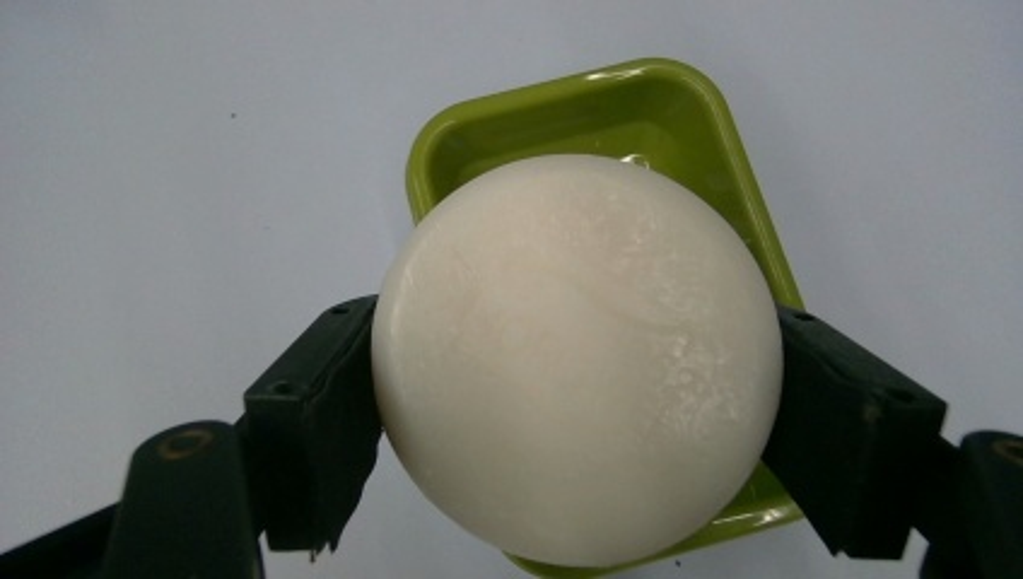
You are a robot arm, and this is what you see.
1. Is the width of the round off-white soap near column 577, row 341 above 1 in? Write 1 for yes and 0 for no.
1
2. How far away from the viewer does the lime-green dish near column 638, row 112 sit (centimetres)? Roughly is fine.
16 cm
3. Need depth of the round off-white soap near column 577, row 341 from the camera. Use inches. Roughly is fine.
3 in
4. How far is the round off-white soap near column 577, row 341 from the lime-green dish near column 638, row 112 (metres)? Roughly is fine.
0.11 m
